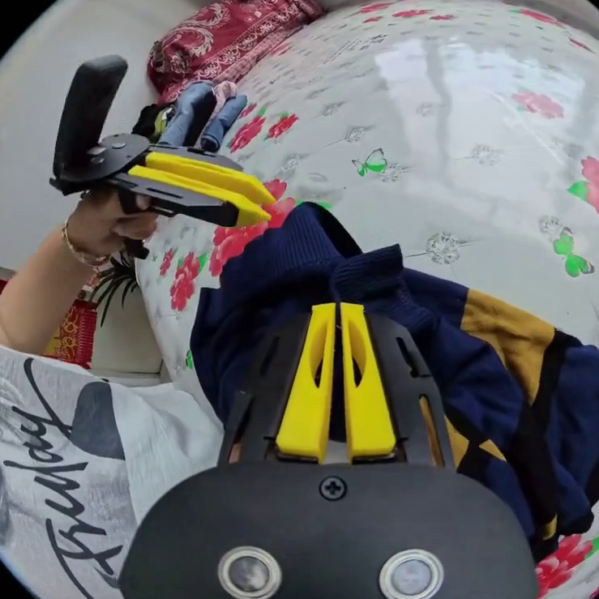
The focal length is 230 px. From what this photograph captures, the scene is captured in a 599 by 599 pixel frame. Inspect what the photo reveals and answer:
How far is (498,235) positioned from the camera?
14.2 centimetres

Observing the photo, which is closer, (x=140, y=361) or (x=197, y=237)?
(x=197, y=237)

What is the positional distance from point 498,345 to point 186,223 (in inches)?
25.33

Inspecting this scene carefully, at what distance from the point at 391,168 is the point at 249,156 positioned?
0.34 meters

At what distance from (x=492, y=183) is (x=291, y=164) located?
0.932ft

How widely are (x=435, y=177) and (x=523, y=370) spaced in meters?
0.20

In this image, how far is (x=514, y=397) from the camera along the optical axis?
0.10 metres

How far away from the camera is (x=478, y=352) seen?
0.400ft

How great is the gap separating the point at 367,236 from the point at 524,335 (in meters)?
0.17

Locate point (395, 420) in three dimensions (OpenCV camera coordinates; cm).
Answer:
(2.9, 3.7, 5.9)

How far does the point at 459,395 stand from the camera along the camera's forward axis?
0.12 m

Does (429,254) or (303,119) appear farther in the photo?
(303,119)

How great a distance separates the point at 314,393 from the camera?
71 mm

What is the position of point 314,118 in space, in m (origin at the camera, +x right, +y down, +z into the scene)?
(0.019, -0.328, 0.339)

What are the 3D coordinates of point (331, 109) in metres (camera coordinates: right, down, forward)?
(0.047, -0.337, 0.320)

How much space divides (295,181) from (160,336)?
0.42 metres

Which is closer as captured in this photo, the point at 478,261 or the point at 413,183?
the point at 478,261

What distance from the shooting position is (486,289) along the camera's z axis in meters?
0.14

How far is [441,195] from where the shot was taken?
18.0 cm

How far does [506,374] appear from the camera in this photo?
0.11 m

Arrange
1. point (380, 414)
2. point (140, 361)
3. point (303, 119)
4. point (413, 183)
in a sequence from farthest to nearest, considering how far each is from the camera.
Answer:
point (140, 361), point (303, 119), point (413, 183), point (380, 414)

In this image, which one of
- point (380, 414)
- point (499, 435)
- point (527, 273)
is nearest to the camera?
point (380, 414)

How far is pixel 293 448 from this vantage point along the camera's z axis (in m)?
0.06
